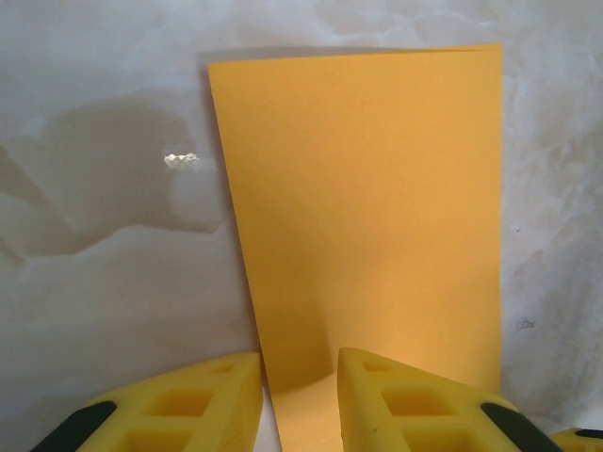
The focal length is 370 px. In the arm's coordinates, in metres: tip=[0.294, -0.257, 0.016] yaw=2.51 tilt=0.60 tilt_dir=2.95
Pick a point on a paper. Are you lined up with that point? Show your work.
Paper: pixel (363, 157)
Spot straight below the gripper: (292, 359)
Gap right in the picture ≈ 0.019 m
Gap up in the picture ≈ 0.051 m
Picture right, in the arm's axes = (cos(yaw), sin(yaw)) = (cos(2.51), sin(2.51)) = (-0.807, 0.590)
Picture up, in the arm's axes = (-sin(yaw), cos(yaw)) = (-0.590, -0.807)
Move = gap right · picture right + gap up · picture up = 0.019 · (-0.807, 0.590) + 0.051 · (-0.590, -0.807) = (-0.045, -0.030) m
New position = tip + move = (0.294, -0.257) + (-0.045, -0.030) = (0.249, -0.287) m
Distance to move = √((-0.045)² + (-0.030)²) = 0.054 m
Lined up (within 0.02 m)? 0.054 ≥ 0.02, so no
